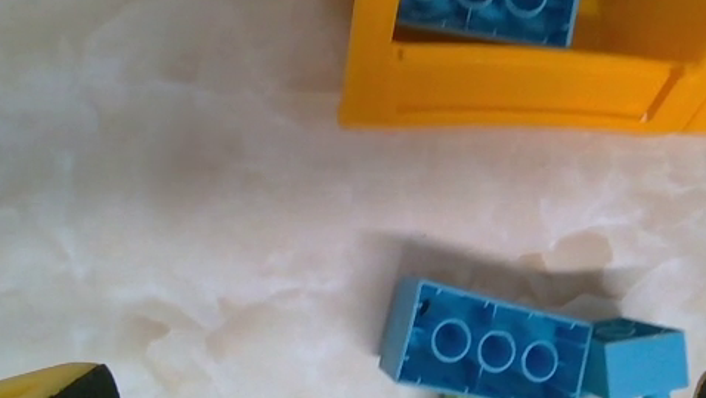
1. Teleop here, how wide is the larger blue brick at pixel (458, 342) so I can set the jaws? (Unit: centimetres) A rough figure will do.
roughly 3 cm
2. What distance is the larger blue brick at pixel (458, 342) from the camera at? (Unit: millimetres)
About 185 mm.
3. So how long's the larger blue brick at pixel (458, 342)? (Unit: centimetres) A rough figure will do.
Somewhere around 7 cm.
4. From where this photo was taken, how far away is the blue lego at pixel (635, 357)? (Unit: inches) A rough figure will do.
I'd estimate 7 in.
